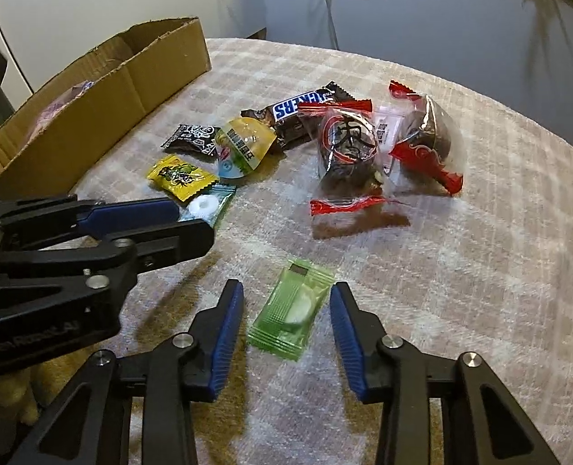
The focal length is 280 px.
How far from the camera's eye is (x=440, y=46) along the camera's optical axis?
45.4cm

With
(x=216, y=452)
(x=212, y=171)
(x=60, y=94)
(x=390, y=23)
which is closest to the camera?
(x=216, y=452)

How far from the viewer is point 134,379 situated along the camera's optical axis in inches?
2.53

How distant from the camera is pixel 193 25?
206 millimetres

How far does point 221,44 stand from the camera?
29.5 cm

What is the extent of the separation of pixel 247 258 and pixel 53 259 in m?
0.094

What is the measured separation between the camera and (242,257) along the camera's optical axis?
143 mm

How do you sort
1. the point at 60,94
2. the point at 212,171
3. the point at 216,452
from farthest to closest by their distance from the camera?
the point at 60,94, the point at 212,171, the point at 216,452

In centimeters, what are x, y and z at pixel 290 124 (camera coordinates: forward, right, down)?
(17.1, 0.3, -7.0)

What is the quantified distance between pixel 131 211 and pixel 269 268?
79 mm

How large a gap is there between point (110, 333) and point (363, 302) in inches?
4.21

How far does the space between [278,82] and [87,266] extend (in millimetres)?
222

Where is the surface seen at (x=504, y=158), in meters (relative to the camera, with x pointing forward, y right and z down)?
(0.164, 0.172, -0.055)

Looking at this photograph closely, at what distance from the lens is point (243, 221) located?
15.6 cm

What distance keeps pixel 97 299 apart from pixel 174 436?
4.1 cm

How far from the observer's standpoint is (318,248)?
0.143m

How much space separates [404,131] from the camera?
5.95 inches

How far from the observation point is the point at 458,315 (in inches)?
4.56

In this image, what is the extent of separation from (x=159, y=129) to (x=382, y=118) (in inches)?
7.09

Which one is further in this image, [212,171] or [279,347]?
[212,171]

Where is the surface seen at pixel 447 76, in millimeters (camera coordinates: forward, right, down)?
(503, 388, -367)

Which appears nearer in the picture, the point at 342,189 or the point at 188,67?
the point at 342,189

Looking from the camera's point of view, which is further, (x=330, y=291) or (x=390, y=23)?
(x=390, y=23)
